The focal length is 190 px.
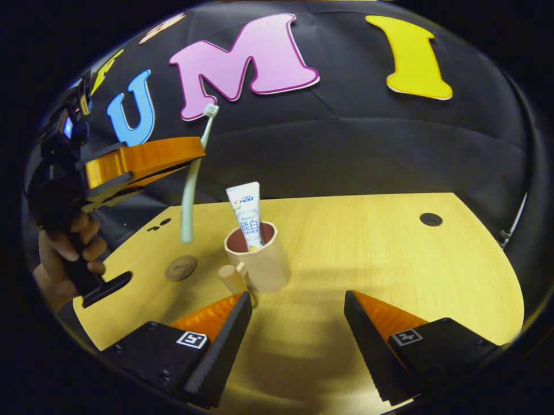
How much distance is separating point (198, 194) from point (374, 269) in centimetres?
64.7

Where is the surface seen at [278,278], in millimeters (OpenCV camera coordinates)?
(0, 114, 247)

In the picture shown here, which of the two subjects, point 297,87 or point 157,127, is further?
point 157,127

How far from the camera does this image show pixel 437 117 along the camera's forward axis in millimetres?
258

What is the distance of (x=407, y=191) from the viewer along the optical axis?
421 mm

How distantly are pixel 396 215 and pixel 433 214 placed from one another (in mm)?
96

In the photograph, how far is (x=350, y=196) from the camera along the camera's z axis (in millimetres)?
488

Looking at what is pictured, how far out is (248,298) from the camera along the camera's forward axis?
13.5 centimetres

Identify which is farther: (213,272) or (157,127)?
(157,127)

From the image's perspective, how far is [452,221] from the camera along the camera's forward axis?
0.887 feet

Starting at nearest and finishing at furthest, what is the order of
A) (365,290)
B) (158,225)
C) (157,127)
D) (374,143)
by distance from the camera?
(365,290)
(374,143)
(157,127)
(158,225)

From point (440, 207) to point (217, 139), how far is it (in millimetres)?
610

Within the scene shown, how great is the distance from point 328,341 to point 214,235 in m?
0.40

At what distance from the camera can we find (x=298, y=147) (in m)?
0.43

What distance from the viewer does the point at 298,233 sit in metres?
0.39

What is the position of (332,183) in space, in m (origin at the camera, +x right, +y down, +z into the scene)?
(0.149, -0.074, 0.481)

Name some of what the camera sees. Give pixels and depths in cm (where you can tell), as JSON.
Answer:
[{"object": "toothbrush", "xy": [189, 196]}, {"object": "coaster", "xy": [180, 268], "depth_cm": 36.2}, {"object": "cup", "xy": [264, 268], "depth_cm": 23.1}, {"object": "toothpaste", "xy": [248, 214], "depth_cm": 25.0}, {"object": "desktop", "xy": [386, 259], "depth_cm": 25.4}]

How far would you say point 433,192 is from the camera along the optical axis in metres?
0.39
